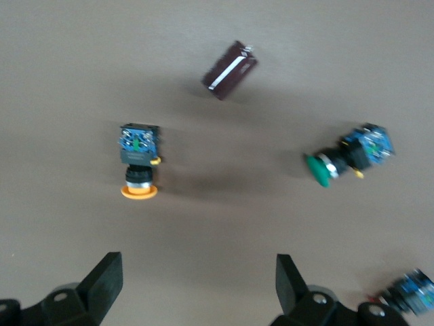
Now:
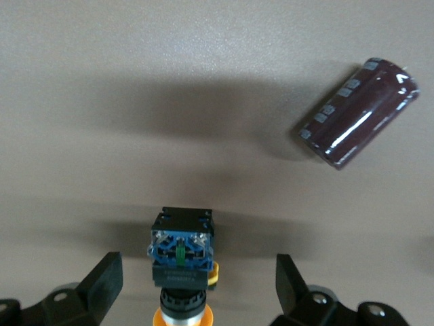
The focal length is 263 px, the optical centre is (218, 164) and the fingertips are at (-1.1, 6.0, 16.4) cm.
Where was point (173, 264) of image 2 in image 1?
[132, 149]
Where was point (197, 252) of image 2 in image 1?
[145, 143]
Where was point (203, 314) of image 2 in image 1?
[149, 184]
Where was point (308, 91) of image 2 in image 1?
[210, 57]
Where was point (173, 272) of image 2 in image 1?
[131, 153]
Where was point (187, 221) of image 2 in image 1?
[141, 127]
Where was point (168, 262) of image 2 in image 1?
[129, 148]
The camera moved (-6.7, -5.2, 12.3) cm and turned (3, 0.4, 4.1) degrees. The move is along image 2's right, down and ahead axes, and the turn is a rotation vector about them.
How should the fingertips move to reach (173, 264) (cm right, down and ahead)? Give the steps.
Match in image 1: (132, 149)
Lens distortion: small
With the camera's turn undone = (132, 149) rotated by (-3, -0.4, -4.1) degrees = (130, 169)
Parallax in y = 169 - 264 = -95 px
Pixels from centre = 169 - 164 = 5 px
Depth = (focal length * move down - pixels from centre * move ahead) / parallax = (263 * (-5.2) - 5 * 12.3) / (-95) = (-1367.6 - 61.5) / (-95) = -1429.1 / (-95) = 15.0 cm
Right of the camera = (x - centre x) * depth / focal length = (173 - 218) * 15.0 / 263 = -2.6 cm
Down from the camera = (y - centre y) * depth / focal length = (264 - 164) * 15.0 / 263 = 5.7 cm
Offset = (right, down, depth) - fingertips = (-2.6, 5.7, 15.0) - (-1.1, 6.0, 16.4) = (-1.5, -0.3, -1.4) cm
Between the fingers? yes
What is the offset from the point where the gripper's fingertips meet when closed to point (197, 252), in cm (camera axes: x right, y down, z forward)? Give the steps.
Match in image 1: (145, 143)
Lens distortion: small
With the camera's turn undone = (145, 143) rotated by (-3, -0.4, -4.1) degrees = (142, 162)
Parallax in y = 162 - 252 = -90 px
Pixels from centre = 162 - 164 = -2 px
Depth = (focal length * move down - pixels from centre * move ahead) / parallax = (263 * (-5.2) - (-2) * 12.3) / (-90) = (-1367.6 - (-24.6)) / (-90) = -1343 / (-90) = 14.9 cm
Right of the camera = (x - centre x) * depth / focal length = (197 - 218) * 14.9 / 263 = -1.2 cm
Down from the camera = (y - centre y) * depth / focal length = (252 - 164) * 14.9 / 263 = 5.0 cm
Offset = (right, down, depth) - fingertips = (-1.2, 5.0, 14.9) - (-1.1, 6.0, 16.4) = (-0.1, -1.0, -1.5) cm
Between the fingers? maybe
